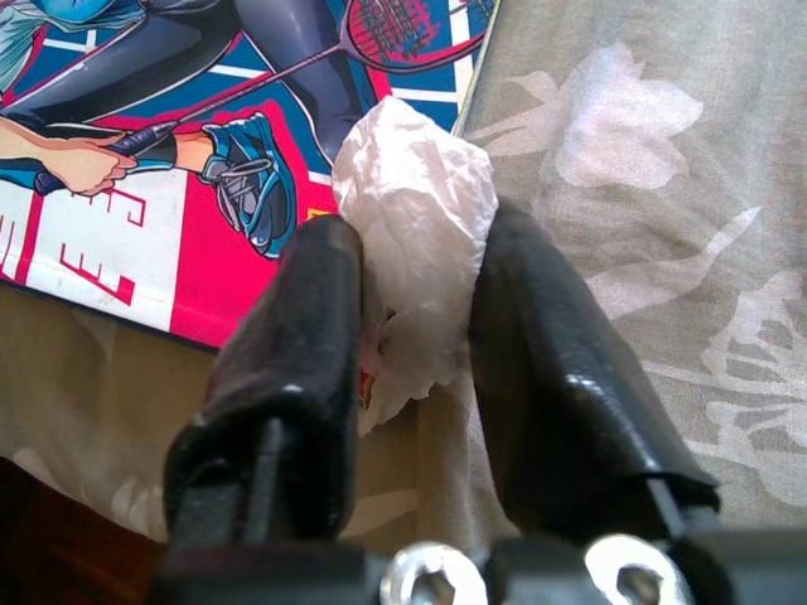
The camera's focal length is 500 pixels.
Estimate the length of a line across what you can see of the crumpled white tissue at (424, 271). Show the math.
True span ≈ 5.5 cm
Opposite edges: (405, 104), (437, 383)
Apparent span = √((437 − 405)² + (383 − 104)²) = 281 px
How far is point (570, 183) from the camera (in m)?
0.110
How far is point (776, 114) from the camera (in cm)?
11.2
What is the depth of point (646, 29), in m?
0.119
